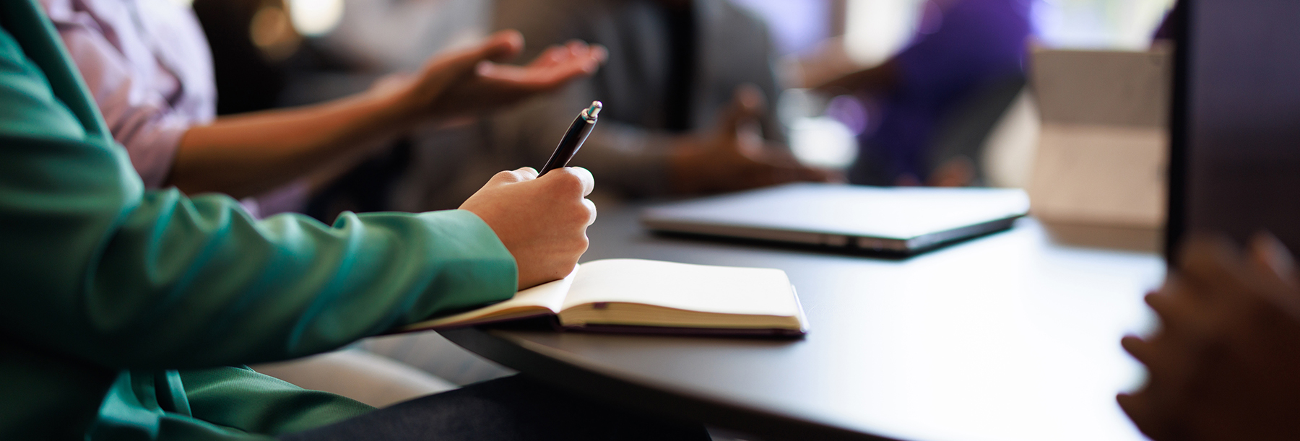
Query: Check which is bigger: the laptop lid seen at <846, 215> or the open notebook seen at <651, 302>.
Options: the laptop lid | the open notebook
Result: the laptop lid
